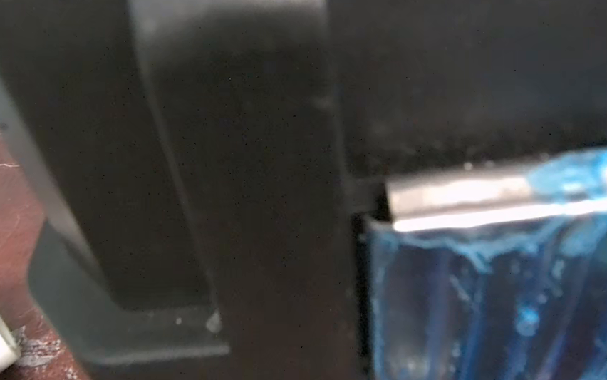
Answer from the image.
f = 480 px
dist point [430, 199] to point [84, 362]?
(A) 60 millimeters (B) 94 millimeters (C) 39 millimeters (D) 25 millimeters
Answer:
A
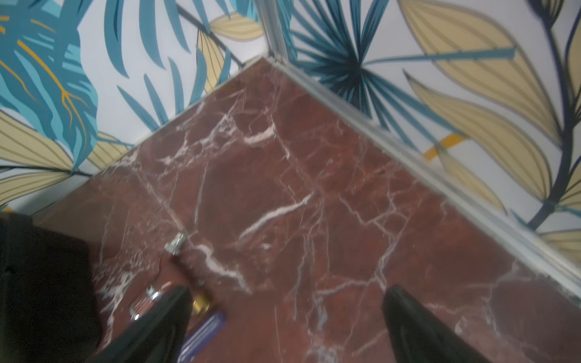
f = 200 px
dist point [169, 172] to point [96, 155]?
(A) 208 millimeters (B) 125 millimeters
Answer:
A
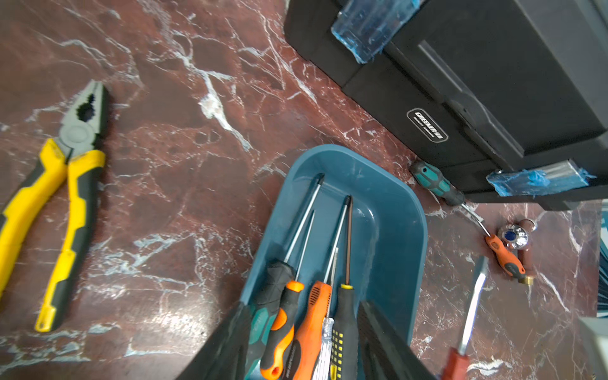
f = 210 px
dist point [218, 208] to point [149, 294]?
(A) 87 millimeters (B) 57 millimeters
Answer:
A
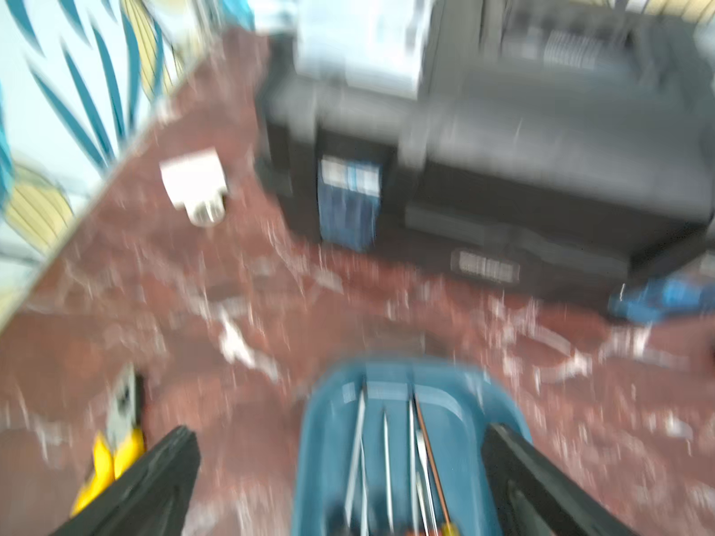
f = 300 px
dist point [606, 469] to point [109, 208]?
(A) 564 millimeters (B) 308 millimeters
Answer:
A
